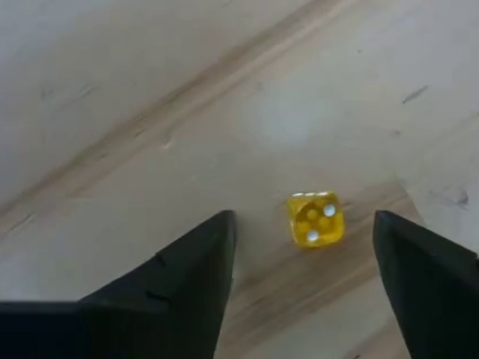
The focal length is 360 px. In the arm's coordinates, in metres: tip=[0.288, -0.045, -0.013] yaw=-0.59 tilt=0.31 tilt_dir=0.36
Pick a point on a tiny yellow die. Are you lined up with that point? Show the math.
Tiny yellow die: pixel (314, 208)
Going straight down, the gripper lands at: (308, 223)
Offset right in the picture ≈ 0.000 m
Offset up in the picture ≈ 0.005 m
Picture right, in the arm's axes = (cos(yaw), sin(yaw)) = (cos(-0.59), sin(-0.59)) = (0.831, -0.556)
Picture up, in the arm's axes = (-sin(yaw), cos(yaw)) = (0.556, 0.831)
Move = offset right * picture right + offset up * picture up = 0.000 * (0.831, -0.556) + 0.005 * (0.556, 0.831) = (0.003, 0.004) m
Target = tip + move = (0.288, -0.045) + (0.003, 0.004) = (0.291, -0.041) m
Distance to move = sqrt(0.003^2 + 0.004^2) = 0.005 m
Lined up (within 0.02 m)? 0.005 < 0.02, so yes
